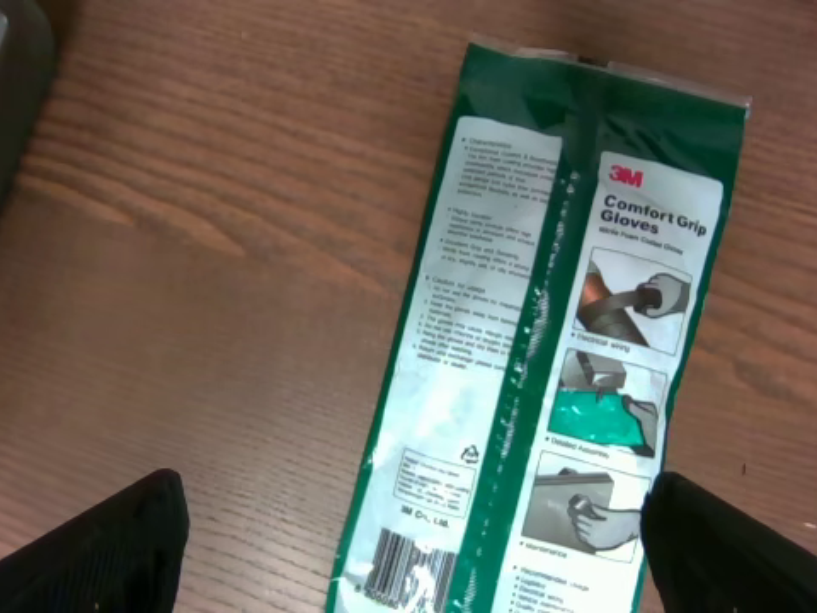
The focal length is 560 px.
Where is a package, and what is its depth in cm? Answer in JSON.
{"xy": [588, 167], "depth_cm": 25.6}
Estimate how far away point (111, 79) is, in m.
0.284
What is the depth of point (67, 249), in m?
0.278
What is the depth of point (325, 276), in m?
0.271
